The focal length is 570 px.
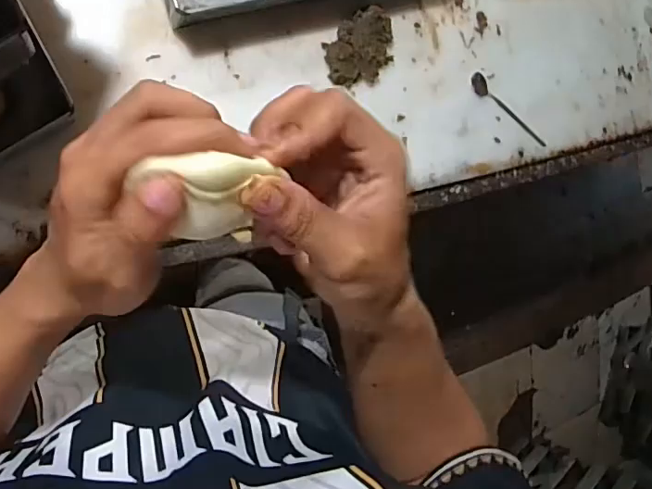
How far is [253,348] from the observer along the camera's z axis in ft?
1.509

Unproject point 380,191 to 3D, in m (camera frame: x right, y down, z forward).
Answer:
(0.028, -0.026, 0.291)

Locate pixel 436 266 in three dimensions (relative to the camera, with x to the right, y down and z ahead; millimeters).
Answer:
(382, 81, 1943)

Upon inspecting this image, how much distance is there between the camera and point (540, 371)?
209.7 centimetres

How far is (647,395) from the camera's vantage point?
1.899 metres

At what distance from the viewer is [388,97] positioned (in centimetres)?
76.9

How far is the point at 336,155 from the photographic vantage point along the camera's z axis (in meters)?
0.300

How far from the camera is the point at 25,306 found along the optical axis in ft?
0.936

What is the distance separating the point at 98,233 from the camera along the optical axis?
0.243m

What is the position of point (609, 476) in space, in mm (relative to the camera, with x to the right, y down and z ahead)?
(935, 740, 1529)

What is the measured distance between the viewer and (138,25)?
638 millimetres

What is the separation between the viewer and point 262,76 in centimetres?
70.6
